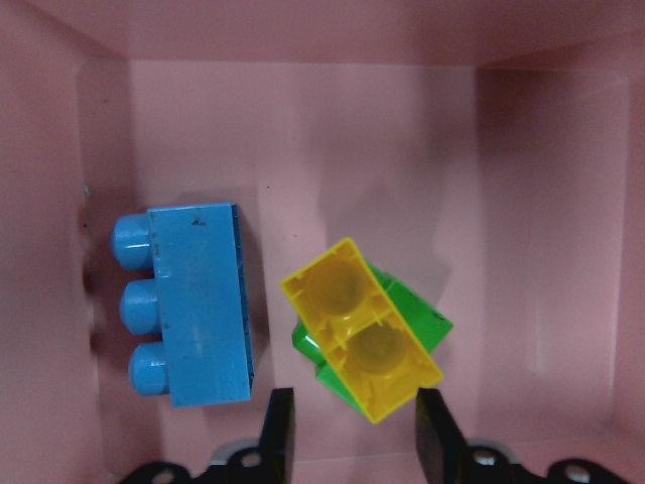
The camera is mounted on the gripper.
From the viewpoint of this photo, the point at (524,48) is 23.5 cm away.
The range from the camera to the point at (97,460) is 24.3 cm.
The point at (128,407) appears at a camera distance of 25.1 cm.
Compared with the point at (217,314), the point at (537,238) is farther from the lens by 5.3 cm.
The distance between the lens and the point at (614,327) is 28.4 cm.
The camera sees the point at (562,62) at a depth of 25.3 cm.
The Euclidean distance from the point at (537,238) to the point at (217,314) measures 18.5 cm.
